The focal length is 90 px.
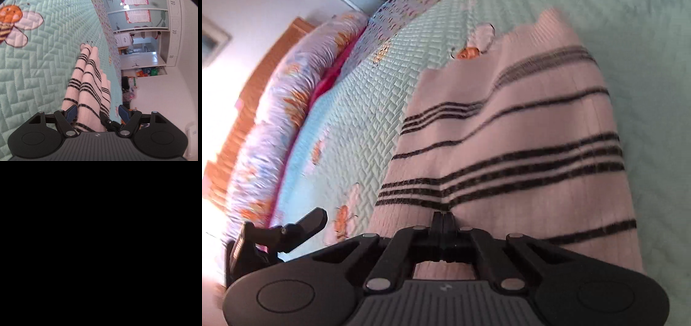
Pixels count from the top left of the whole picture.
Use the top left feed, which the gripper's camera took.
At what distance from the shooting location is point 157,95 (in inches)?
77.44

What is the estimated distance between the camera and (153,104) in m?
1.865

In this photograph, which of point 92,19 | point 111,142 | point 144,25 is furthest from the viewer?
point 144,25

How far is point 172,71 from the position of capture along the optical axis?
2.161m

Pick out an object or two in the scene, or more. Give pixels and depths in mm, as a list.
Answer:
- mint quilted bedspread [37,69]: 125 mm

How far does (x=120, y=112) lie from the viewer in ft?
0.390

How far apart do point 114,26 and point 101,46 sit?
5.809 feet

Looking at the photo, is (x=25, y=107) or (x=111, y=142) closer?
(x=111, y=142)

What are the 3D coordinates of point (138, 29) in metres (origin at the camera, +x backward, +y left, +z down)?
(-1.797, -0.999, -1.302)

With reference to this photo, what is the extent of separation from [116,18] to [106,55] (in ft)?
5.550

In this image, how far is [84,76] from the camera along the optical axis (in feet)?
0.687

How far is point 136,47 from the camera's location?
3.025m

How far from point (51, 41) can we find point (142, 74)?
2.801 m

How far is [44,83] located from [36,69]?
28mm

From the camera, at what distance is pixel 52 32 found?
0.519 feet

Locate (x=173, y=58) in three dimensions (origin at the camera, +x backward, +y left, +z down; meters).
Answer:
(-2.038, -2.329, -0.765)

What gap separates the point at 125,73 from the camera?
2.670 m

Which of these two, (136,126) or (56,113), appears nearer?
(136,126)
